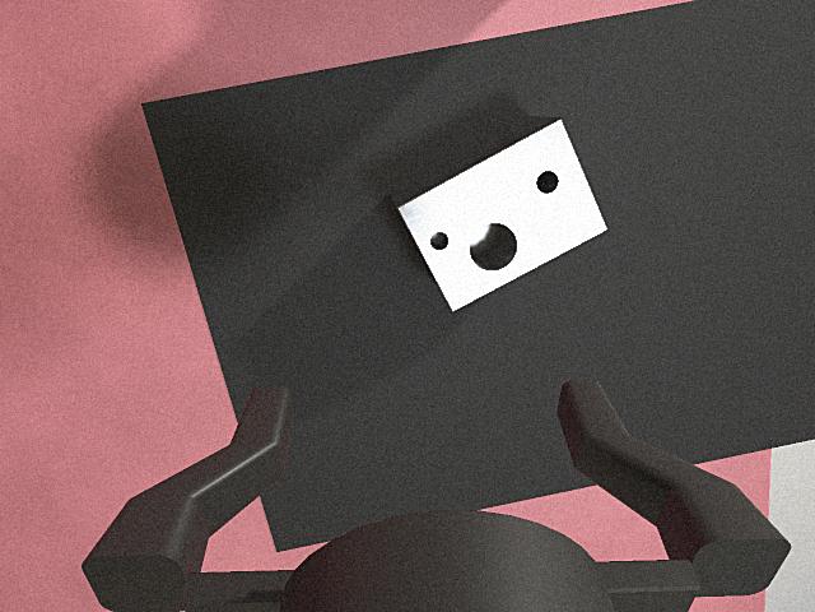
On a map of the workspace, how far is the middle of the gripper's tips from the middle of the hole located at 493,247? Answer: 4 cm
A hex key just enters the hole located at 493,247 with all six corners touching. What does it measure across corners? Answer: 2 cm
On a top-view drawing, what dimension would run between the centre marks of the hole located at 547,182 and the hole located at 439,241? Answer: 5 cm
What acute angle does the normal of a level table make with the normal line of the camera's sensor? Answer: 19°
